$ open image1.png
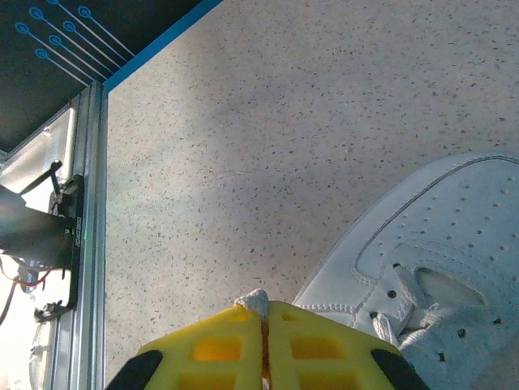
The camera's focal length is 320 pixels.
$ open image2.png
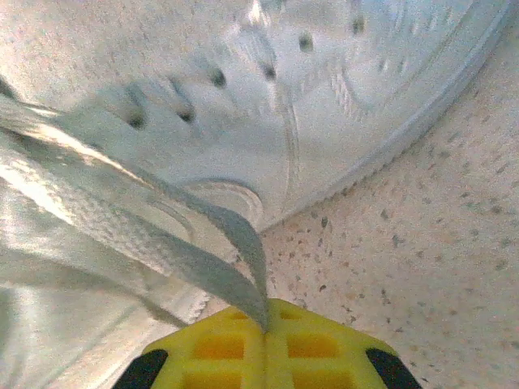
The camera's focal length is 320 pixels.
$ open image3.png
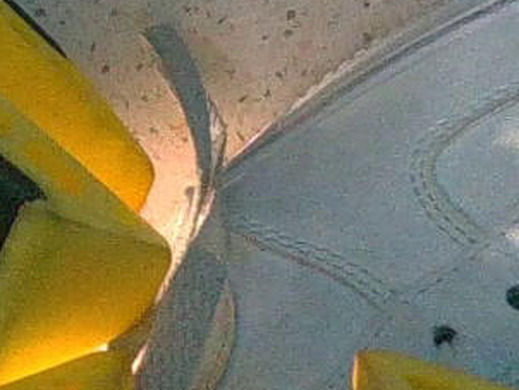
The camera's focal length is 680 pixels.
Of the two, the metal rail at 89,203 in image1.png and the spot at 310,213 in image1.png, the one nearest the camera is the spot at 310,213 in image1.png.
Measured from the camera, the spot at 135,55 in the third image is 17.6 centimetres away.
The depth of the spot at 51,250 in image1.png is 38.8 centimetres.
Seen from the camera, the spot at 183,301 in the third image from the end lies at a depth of 29.7 centimetres.
